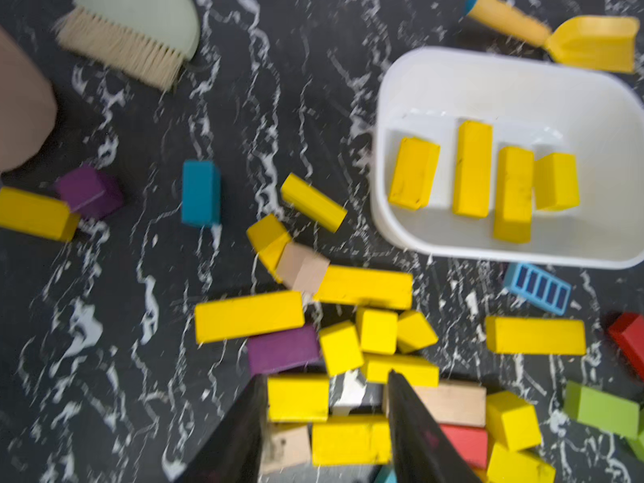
Question: Is the magenta block at pixel (279,351) on the right-hand or left-hand side of the small yellow block at pixel (416,158) in this picture?
Answer: left

Question: On screen, must the small yellow block at pixel (416,158) move down or up to reach the magenta block at pixel (279,351)?
Answer: down

